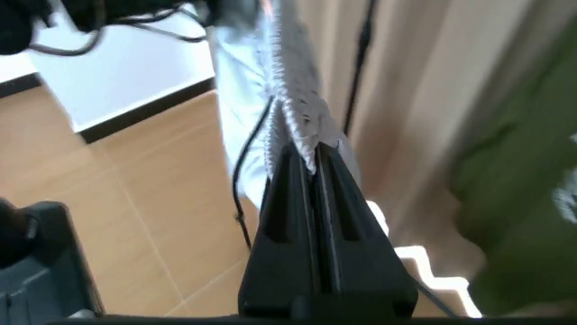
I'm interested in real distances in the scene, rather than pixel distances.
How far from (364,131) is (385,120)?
86mm

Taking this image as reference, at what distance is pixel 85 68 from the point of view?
4.796ft

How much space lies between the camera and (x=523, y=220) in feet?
1.721

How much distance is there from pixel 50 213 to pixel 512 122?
85.6 centimetres

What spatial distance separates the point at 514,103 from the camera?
22.36 inches

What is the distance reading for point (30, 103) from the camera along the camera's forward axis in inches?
75.74

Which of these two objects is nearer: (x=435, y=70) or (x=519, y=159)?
(x=519, y=159)

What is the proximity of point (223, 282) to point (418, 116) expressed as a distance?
914 mm

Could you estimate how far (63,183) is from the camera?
1.479 m

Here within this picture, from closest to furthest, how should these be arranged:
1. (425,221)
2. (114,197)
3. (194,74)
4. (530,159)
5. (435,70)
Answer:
(530,159), (435,70), (425,221), (114,197), (194,74)

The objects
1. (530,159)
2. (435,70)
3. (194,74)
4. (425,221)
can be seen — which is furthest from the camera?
(194,74)

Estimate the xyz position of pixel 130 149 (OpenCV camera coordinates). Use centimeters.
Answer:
(-87.4, -9.1, 162.9)

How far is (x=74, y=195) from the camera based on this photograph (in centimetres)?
143.0

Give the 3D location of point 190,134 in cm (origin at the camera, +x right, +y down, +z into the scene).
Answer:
(-55.6, -18.2, 169.4)

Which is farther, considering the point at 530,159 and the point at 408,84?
the point at 408,84

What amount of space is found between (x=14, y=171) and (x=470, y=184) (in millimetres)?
2079

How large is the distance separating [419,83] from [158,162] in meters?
1.315

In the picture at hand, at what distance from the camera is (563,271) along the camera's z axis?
0.432 meters

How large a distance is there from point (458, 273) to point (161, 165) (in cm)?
141.6

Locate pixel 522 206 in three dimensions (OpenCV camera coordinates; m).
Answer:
(0.431, 0.074, 0.529)

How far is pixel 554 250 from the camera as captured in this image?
44.7 cm

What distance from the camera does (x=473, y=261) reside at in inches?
36.03
